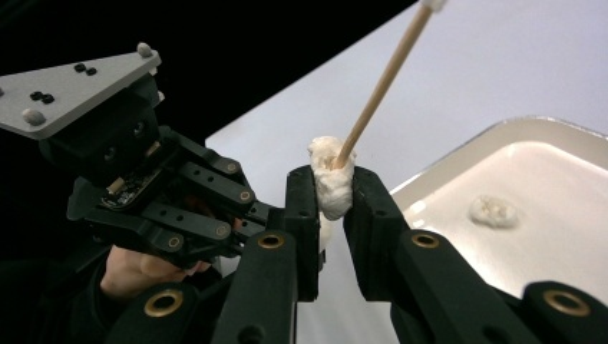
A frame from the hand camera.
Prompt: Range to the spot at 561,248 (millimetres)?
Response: 165

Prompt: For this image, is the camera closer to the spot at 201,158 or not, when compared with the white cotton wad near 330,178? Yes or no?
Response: No

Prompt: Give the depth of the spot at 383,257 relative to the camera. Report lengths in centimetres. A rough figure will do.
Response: 8

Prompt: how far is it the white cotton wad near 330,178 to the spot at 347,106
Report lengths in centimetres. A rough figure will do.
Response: 29

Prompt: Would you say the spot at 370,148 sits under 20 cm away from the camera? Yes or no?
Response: No

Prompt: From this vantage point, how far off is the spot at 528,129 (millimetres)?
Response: 216

